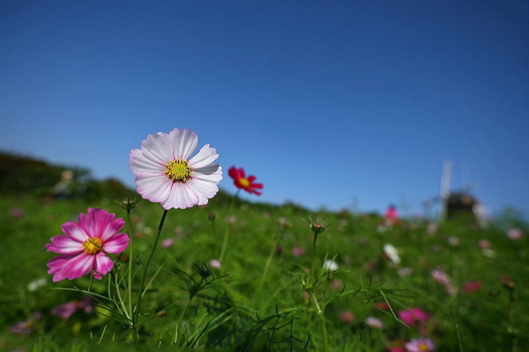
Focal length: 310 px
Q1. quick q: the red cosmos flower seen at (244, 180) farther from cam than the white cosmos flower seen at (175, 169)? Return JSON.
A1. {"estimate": true}

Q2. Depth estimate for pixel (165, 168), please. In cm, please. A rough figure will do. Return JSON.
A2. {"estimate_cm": 27}

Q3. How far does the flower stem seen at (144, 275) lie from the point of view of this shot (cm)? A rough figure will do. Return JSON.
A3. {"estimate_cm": 22}

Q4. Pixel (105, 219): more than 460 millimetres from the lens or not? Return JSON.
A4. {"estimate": false}

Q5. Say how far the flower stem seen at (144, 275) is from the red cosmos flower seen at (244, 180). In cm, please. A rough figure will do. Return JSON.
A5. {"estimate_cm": 30}

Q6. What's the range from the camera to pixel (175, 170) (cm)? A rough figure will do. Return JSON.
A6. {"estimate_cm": 27}

